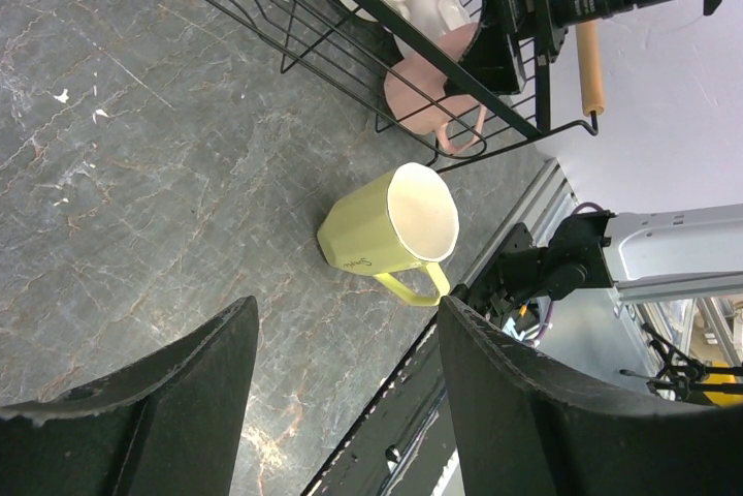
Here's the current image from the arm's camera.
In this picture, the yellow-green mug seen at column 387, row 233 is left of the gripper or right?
right
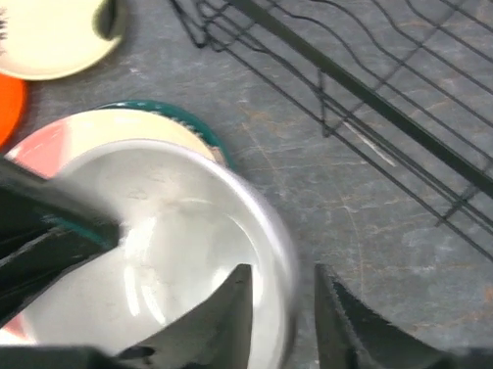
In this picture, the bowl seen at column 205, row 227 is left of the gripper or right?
left
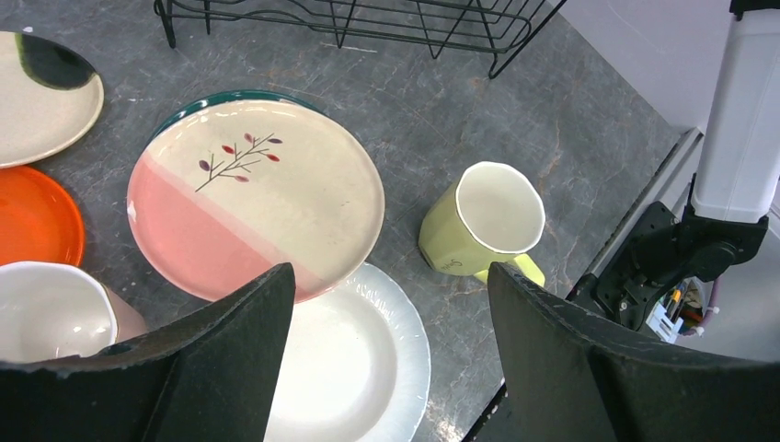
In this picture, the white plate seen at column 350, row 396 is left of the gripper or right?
left
